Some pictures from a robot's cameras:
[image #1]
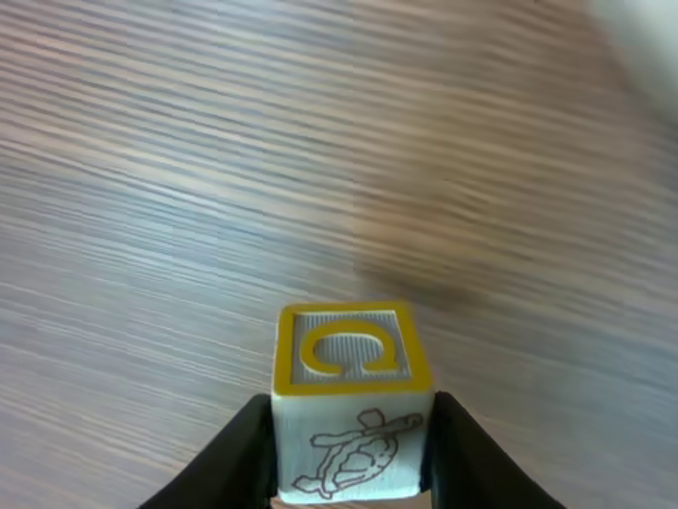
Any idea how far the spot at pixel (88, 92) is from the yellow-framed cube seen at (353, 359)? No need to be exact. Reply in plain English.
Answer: Measured in 3D, the distance from the spot at pixel (88, 92) to the yellow-framed cube seen at (353, 359) is 4 inches.
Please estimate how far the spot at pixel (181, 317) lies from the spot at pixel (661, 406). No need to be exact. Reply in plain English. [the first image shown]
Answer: As the crow flies, the spot at pixel (181, 317) to the spot at pixel (661, 406) is 6 inches.
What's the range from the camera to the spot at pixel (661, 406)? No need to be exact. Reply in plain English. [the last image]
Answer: The distance from the camera to the spot at pixel (661, 406) is 5 inches.
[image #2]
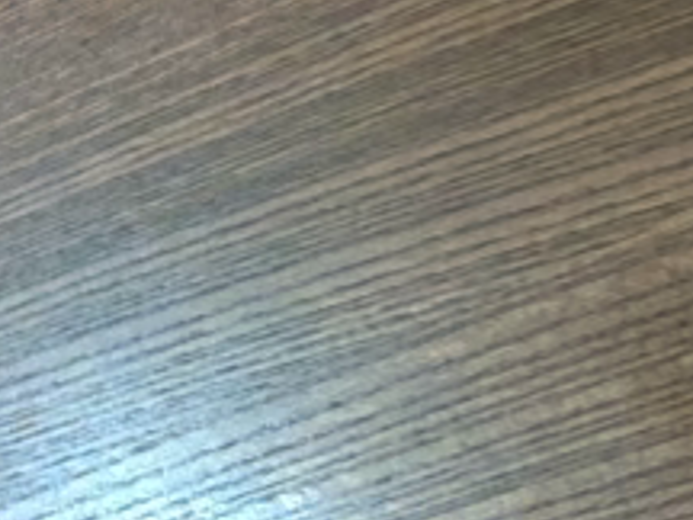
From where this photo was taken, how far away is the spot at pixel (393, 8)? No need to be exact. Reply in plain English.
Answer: In camera coordinates, the spot at pixel (393, 8) has a depth of 7 inches.
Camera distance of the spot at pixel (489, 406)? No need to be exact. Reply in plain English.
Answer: The estimated depth of the spot at pixel (489, 406) from the camera is 7 inches.
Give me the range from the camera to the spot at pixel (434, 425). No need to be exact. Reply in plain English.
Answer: The estimated depth of the spot at pixel (434, 425) from the camera is 7 inches.
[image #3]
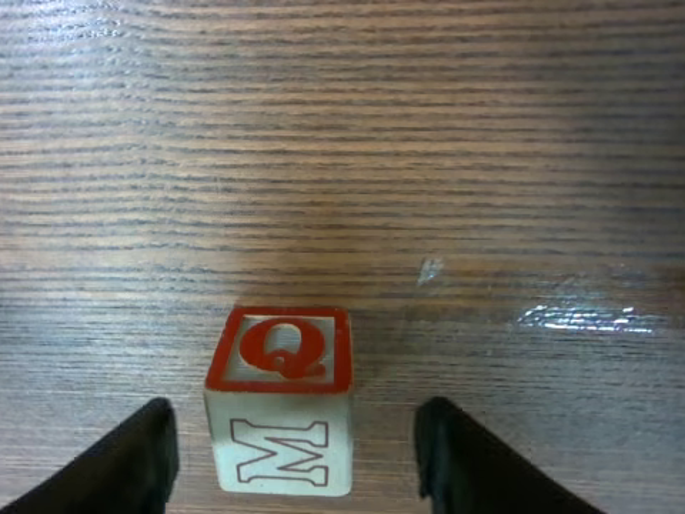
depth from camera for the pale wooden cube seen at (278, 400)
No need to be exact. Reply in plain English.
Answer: Measured from the camera, the pale wooden cube seen at (278, 400) is 3 inches away.
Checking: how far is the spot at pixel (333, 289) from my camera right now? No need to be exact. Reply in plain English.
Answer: The depth at the spot at pixel (333, 289) is 4 inches.
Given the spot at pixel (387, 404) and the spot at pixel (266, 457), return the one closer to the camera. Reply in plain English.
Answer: Of the spot at pixel (387, 404) and the spot at pixel (266, 457), the shallower in depth is the spot at pixel (266, 457).
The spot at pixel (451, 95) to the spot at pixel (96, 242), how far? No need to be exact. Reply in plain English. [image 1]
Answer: distance from the spot at pixel (451, 95) to the spot at pixel (96, 242) is roughly 5 inches
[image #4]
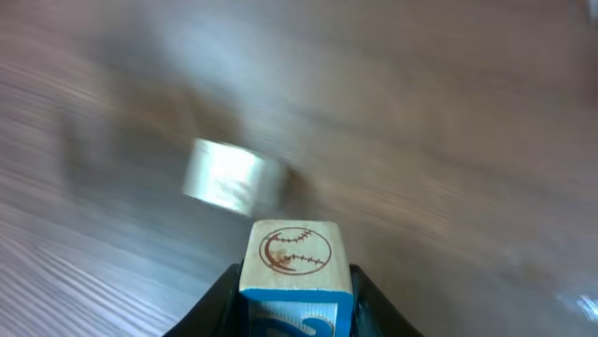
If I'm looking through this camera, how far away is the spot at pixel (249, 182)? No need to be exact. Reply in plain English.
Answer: From where the picture was taken, the spot at pixel (249, 182) is about 6 inches away.
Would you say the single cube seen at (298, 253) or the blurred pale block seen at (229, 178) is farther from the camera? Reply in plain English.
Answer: Seen from the camera, of the single cube seen at (298, 253) and the blurred pale block seen at (229, 178) the further one is the blurred pale block.
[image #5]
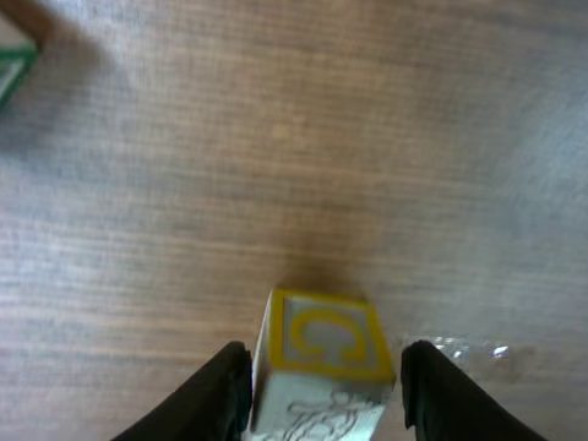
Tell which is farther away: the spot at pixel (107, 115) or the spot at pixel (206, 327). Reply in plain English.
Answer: In terms of distance to the camera, between the spot at pixel (107, 115) and the spot at pixel (206, 327) the larger belongs to the spot at pixel (206, 327).
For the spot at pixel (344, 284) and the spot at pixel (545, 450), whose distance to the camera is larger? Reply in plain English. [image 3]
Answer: Given the spot at pixel (344, 284) and the spot at pixel (545, 450), the farther one from the lens is the spot at pixel (545, 450).
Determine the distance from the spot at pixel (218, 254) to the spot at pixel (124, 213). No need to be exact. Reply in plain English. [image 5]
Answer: The estimated distance from the spot at pixel (124, 213) to the spot at pixel (218, 254) is 1 inch.
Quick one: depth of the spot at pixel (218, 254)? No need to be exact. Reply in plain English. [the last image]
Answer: The spot at pixel (218, 254) appears at a camera distance of 4 inches.
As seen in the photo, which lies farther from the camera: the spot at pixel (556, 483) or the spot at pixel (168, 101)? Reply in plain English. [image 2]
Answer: Checking the spot at pixel (556, 483) against the spot at pixel (168, 101), the farther from the camera turns out to be the spot at pixel (168, 101).
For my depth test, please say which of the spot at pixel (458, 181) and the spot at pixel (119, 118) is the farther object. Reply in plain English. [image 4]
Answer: Checking the spot at pixel (458, 181) against the spot at pixel (119, 118), the farther from the camera turns out to be the spot at pixel (119, 118).
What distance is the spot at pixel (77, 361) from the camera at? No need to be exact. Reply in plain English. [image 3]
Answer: Along the camera's viewing axis, the spot at pixel (77, 361) is 5 inches out.
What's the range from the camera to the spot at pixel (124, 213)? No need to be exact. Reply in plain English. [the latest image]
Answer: The image puts the spot at pixel (124, 213) at a depth of 4 inches.
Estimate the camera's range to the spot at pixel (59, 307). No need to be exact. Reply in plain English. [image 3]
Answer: The spot at pixel (59, 307) sits 4 inches from the camera.
